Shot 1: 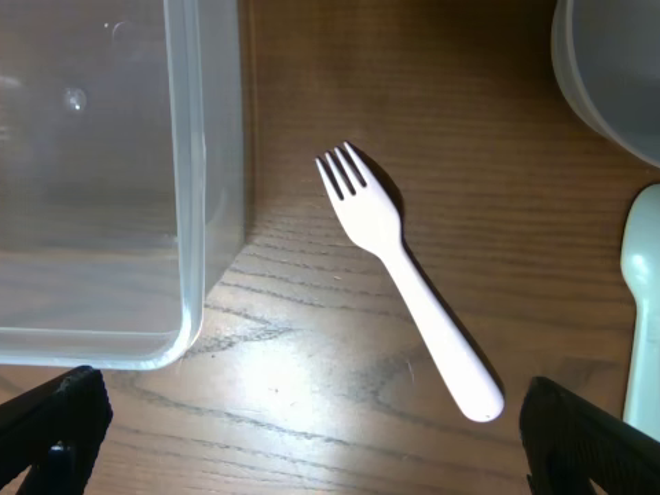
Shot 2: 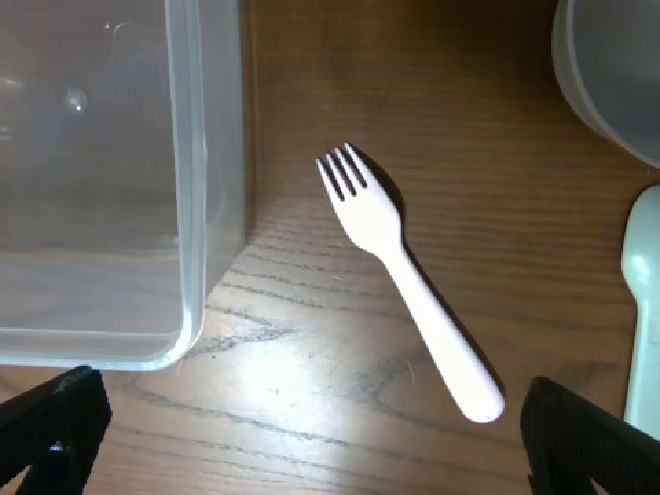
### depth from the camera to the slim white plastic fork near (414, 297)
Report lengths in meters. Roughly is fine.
0.22 metres

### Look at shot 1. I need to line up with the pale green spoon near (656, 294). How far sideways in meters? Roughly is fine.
Right by 0.16 metres

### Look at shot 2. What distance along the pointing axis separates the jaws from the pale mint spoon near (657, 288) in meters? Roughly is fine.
0.11 metres

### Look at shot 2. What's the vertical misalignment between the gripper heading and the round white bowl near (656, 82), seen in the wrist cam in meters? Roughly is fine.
Up by 0.06 metres

